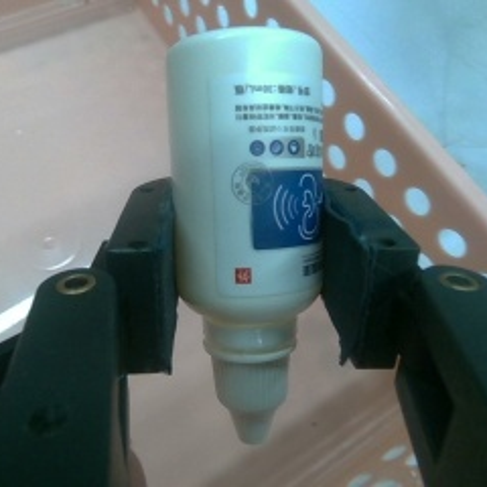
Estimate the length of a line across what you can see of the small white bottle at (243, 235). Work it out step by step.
True size ≈ 2.6 cm
Edge pixels: (177, 235), (319, 235)
Size in the image = 319 - 177 = 142 px
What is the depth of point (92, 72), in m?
0.222
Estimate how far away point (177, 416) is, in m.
0.162
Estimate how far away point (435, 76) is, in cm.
23.9
